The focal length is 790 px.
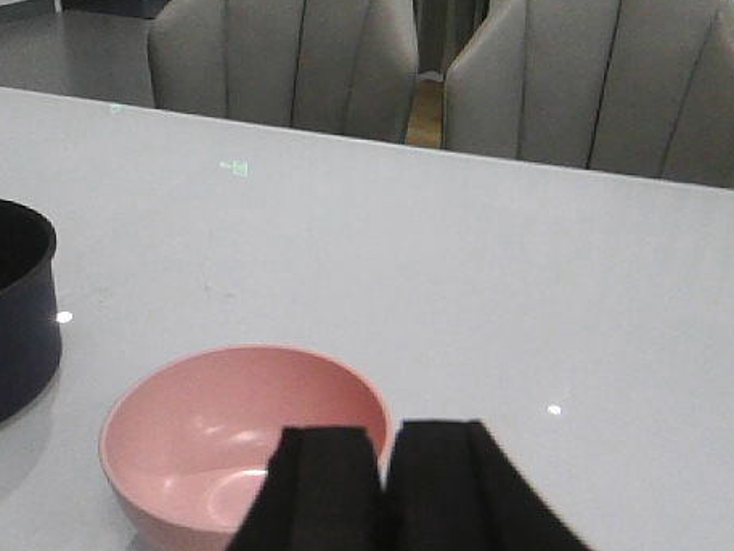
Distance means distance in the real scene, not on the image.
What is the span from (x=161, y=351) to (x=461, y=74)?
0.84 meters

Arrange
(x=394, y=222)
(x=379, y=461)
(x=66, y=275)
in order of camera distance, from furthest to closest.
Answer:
(x=394, y=222) → (x=66, y=275) → (x=379, y=461)

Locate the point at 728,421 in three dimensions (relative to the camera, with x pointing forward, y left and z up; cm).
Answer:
(49.5, -22.4, -9.0)

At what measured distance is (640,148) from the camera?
4.117 feet

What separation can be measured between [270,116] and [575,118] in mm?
545

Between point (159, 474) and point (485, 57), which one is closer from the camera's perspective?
point (159, 474)

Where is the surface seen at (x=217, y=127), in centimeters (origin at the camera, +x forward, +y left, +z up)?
(94.2, 17.8, 17.6)

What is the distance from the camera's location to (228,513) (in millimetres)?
391

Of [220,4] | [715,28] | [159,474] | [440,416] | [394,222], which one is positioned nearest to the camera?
[159,474]

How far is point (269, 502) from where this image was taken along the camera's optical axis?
9.7cm

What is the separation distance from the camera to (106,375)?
19.55 inches

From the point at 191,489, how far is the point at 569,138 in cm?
104.4

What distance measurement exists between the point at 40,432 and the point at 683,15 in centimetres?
111.4

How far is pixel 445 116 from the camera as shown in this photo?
4.089ft

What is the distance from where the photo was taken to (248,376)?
1.412ft

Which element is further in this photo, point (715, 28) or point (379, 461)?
point (715, 28)

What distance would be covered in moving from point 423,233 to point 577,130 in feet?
2.23

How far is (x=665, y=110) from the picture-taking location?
122.4 cm

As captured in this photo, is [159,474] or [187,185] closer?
[159,474]

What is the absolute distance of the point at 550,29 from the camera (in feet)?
4.13

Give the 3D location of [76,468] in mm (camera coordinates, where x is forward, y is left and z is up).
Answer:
(425, 155, -103)

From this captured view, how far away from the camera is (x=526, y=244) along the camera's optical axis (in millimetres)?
703

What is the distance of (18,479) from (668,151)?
1080 millimetres
